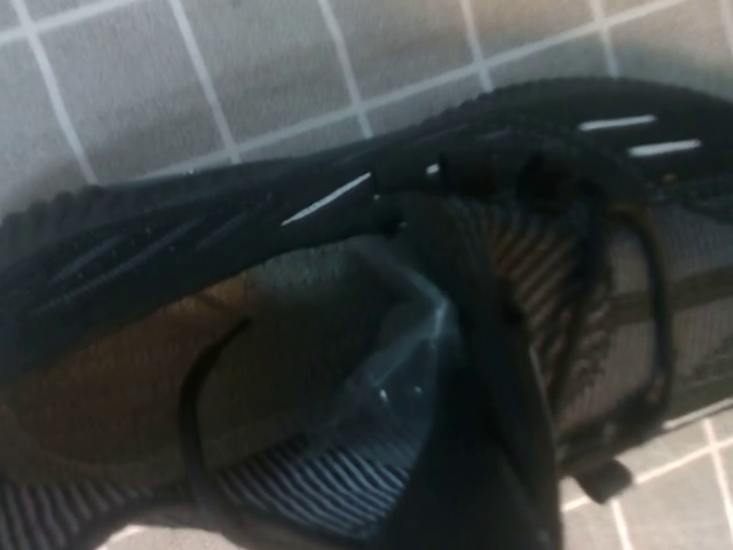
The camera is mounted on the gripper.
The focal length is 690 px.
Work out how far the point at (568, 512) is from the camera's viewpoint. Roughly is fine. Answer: Roughly 23 cm.
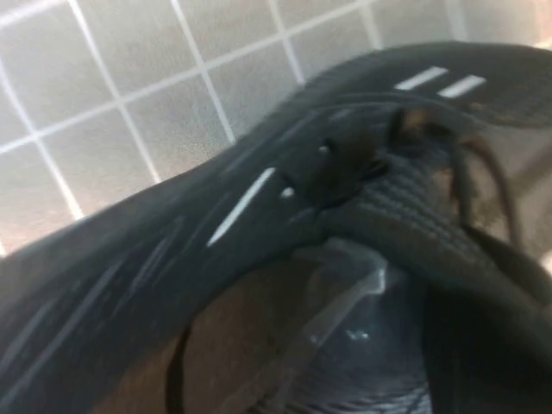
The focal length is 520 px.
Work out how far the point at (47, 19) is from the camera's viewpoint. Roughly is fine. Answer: Roughly 22 cm.
